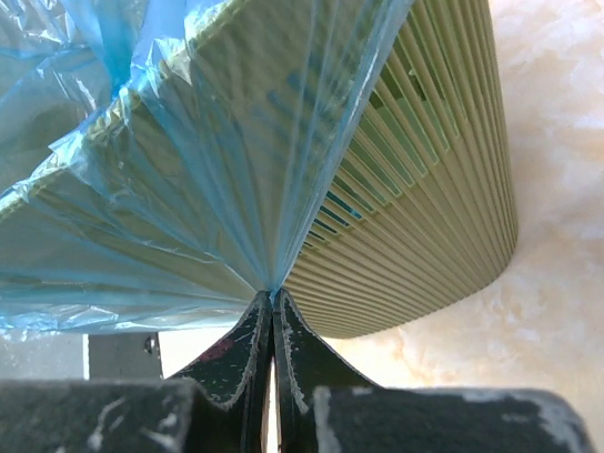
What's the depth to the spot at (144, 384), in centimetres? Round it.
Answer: 3cm
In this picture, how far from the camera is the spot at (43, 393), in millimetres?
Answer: 32mm
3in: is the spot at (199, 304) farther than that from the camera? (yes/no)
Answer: yes
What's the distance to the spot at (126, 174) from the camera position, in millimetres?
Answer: 101mm
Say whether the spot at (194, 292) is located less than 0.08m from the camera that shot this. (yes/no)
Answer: no
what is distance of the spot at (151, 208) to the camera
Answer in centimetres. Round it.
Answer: 11cm
